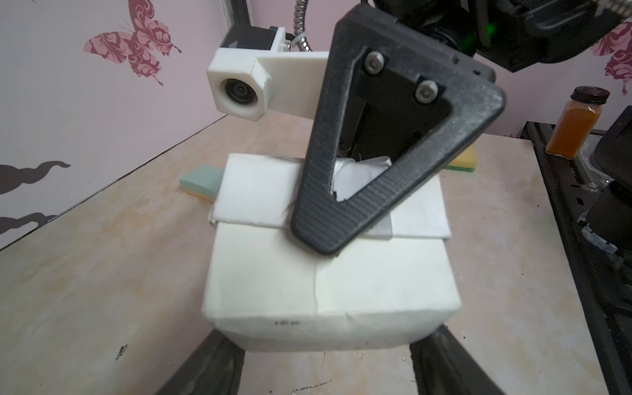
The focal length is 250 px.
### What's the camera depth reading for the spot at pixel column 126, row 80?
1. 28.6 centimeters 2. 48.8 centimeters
2

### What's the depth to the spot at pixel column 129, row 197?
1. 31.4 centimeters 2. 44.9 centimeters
2

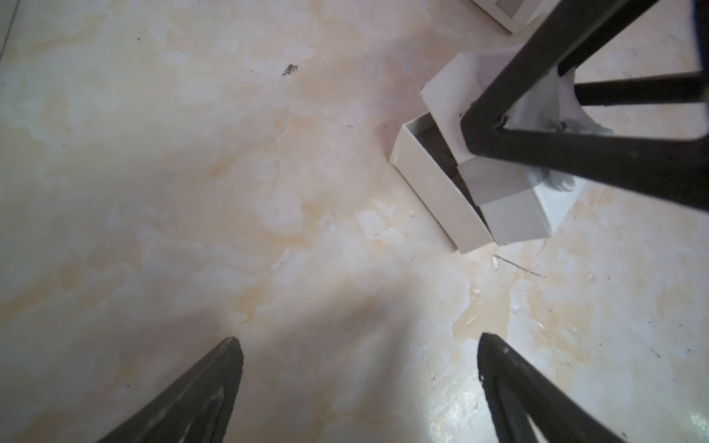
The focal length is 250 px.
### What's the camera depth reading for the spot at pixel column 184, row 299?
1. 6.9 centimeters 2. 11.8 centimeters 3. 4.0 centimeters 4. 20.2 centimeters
2

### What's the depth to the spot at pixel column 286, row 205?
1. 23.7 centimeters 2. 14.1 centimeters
2

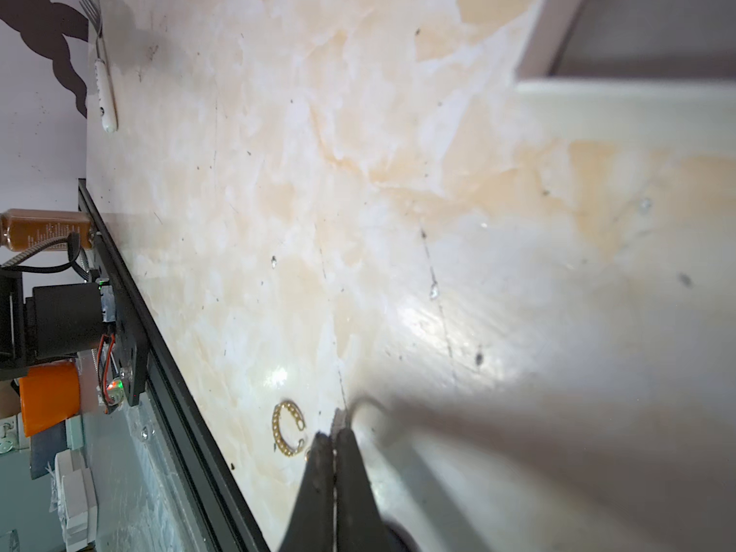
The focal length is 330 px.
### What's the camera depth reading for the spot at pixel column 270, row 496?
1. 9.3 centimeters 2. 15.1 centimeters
2

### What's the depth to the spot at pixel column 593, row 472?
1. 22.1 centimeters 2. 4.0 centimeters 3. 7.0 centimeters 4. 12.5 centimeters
3

